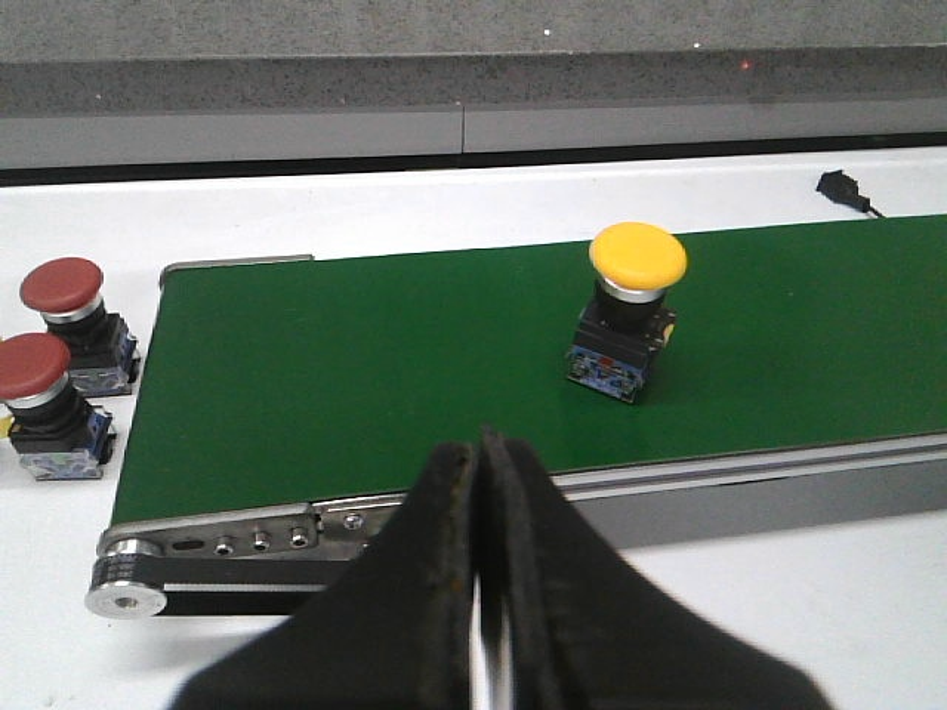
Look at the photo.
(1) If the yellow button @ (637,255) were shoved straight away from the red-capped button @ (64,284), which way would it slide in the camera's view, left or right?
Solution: right
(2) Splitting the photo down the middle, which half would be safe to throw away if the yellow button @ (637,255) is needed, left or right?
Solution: left
